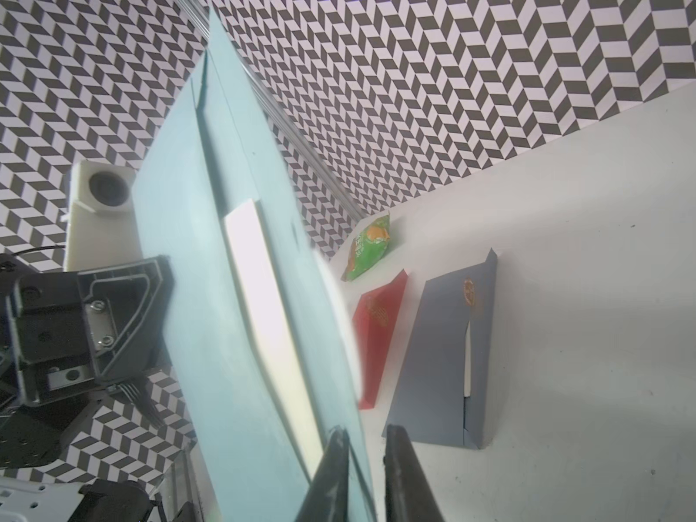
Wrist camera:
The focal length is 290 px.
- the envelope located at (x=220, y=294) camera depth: 12.1 centimetres
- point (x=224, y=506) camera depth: 15.3 centimetres
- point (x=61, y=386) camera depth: 16.1 centimetres
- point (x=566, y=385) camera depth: 21.0 centimetres
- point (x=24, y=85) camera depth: 53.9 centimetres
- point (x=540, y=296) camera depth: 27.4 centimetres
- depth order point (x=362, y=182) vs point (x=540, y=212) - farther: point (x=362, y=182)
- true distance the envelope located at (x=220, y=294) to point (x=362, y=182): 72.7 centimetres
